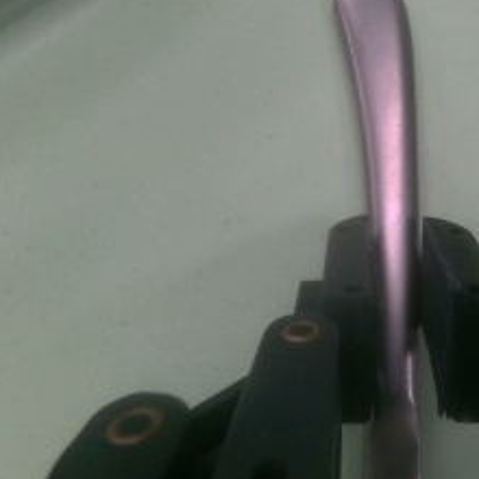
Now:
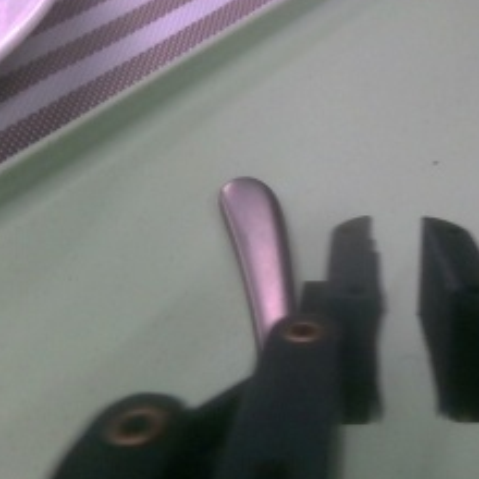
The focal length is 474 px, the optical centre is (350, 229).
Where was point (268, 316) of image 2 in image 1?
[386, 154]
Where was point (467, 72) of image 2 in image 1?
out of view
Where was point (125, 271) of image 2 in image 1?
[227, 78]
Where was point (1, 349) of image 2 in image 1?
[97, 147]
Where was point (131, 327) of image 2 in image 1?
[233, 144]
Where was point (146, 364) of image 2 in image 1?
[249, 187]
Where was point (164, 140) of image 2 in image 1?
out of view
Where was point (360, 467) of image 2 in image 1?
hidden
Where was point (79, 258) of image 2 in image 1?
[177, 55]
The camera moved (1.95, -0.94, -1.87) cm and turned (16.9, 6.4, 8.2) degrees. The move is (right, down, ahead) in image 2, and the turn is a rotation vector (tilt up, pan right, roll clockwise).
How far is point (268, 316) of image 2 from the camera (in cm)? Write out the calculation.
Match in image 1: (386, 154)
Lens distortion: small
With the camera's turn undone = (386, 154) rotated by (-16.9, -6.4, -8.2) degrees = (332, 294)
Parallax in x = 332 - 268 = 64 px
Pixels from centre = 332 - 350 = -18 px
Depth = (focal length * move right - pixels from centre * move ahead) / parallax = (474 * 1.95 - (-18) * (-1.87)) / 64 = (924.3 - 33.66) / 64 = 890.64 / 64 = 13.9 cm
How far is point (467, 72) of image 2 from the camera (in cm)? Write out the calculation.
Match in image 1: out of view, so can't triangulate
Depth by eye ≈ 21.1 cm
